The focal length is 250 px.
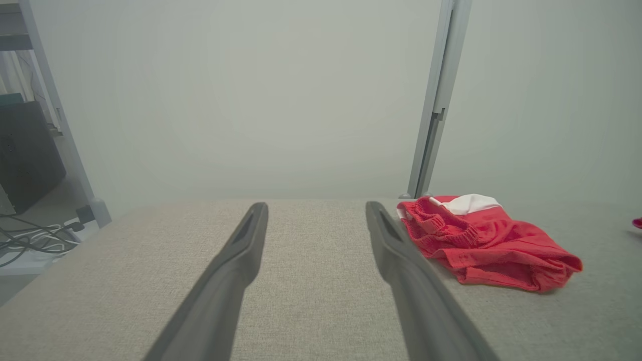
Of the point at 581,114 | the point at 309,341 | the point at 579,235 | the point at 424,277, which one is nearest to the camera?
the point at 424,277

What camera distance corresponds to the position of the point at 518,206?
0.46 meters

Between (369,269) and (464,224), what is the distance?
11.9 centimetres

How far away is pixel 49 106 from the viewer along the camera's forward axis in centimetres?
58.2

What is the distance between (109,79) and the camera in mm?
570

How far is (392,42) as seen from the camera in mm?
595

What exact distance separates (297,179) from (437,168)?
0.43 meters

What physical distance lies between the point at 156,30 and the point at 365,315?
2.330 feet

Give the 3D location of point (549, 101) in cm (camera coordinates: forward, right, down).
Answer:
(67.3, 65.8, -26.5)

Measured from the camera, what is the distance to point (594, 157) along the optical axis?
29.51 inches

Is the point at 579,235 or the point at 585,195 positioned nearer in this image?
the point at 579,235

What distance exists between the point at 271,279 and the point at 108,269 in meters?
0.20

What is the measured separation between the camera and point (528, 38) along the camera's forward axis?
0.61 m

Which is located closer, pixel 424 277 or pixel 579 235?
pixel 424 277

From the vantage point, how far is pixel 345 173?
0.72 meters

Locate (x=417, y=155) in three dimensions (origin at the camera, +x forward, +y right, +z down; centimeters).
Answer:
(72.4, 28.6, -11.1)

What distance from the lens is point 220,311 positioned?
6.1 cm

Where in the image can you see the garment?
[491, 243]
